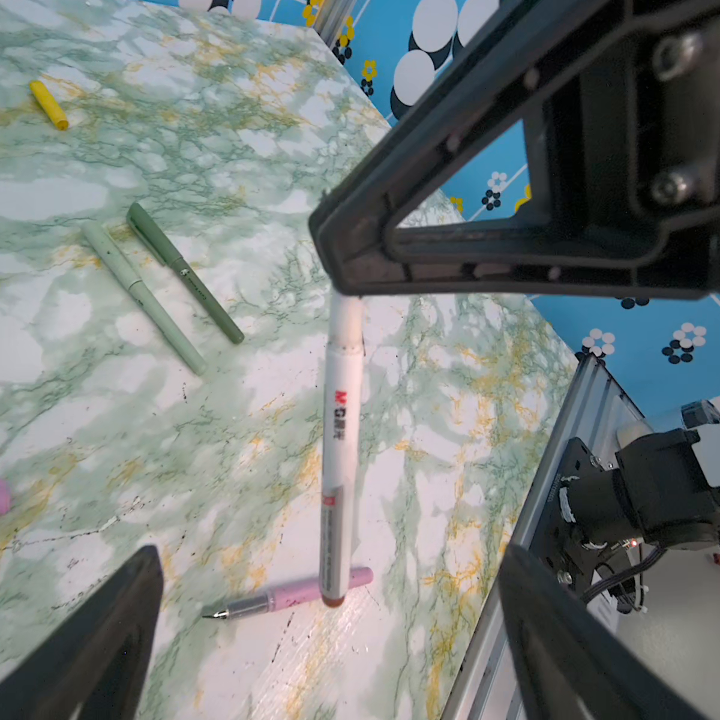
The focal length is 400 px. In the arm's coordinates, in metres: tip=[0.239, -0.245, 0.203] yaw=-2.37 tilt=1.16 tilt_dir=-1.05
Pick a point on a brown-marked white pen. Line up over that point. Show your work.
Brown-marked white pen: at (341, 437)
Spot straight below the gripper: (158, 616)
Error right in the picture ~ 0.002 m
Error up in the picture ~ 0.028 m
Picture right, in the arm's axes = (cos(yaw), sin(yaw)) = (cos(-2.37), sin(-2.37)) = (-0.717, -0.697)
Picture up, in the arm's axes = (-sin(yaw), cos(yaw)) = (0.697, -0.717)
Move = error right * picture right + error up * picture up = 0.002 * (-0.717, -0.697) + 0.028 * (0.697, -0.717) = (0.018, -0.021) m
New position = tip + move = (0.239, -0.245) + (0.018, -0.021) = (0.257, -0.266) m
Length of the move = sqrt(0.018**2 + (-0.021)**2) = 0.028 m
Lined up already (within 0.02 m)? 0.028 >= 0.02, so no
